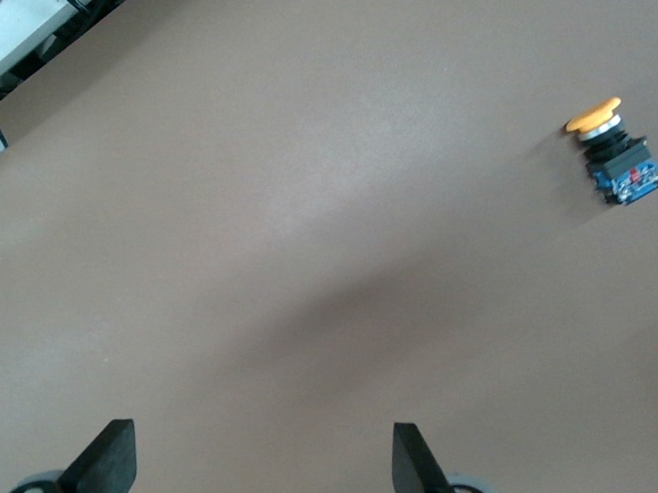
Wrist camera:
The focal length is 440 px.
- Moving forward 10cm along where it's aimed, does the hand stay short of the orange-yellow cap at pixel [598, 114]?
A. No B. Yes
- B
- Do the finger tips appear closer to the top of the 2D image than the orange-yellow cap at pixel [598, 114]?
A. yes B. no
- B
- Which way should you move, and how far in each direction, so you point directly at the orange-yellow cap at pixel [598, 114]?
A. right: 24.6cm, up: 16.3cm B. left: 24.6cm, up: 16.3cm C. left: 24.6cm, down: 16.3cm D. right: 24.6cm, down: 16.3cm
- A
